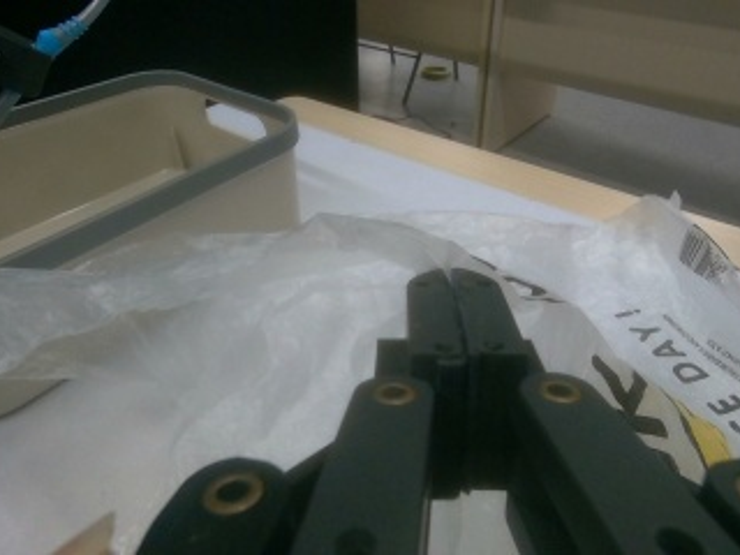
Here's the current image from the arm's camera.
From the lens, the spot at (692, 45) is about 128 cm away.
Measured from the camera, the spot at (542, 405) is 7 cm away.
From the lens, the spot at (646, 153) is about 190 cm away.
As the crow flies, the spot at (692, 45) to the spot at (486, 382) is 160 cm.
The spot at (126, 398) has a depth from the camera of 28 cm.
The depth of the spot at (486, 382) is 8 cm.
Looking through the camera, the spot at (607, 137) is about 202 cm away.
